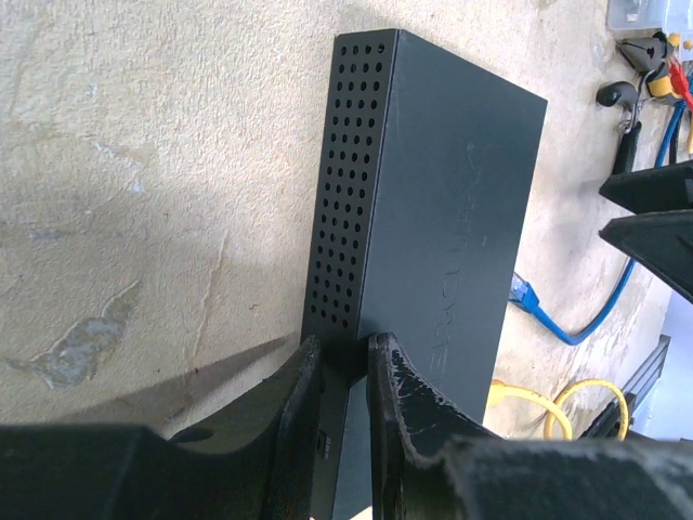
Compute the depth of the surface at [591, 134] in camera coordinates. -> The depth of the surface at [591, 134] is 0.299m.
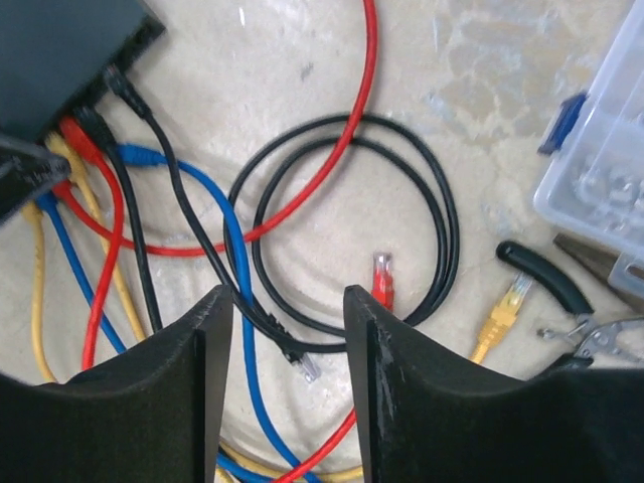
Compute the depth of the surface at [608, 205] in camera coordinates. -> The depth of the surface at [608, 205] is 0.201m.
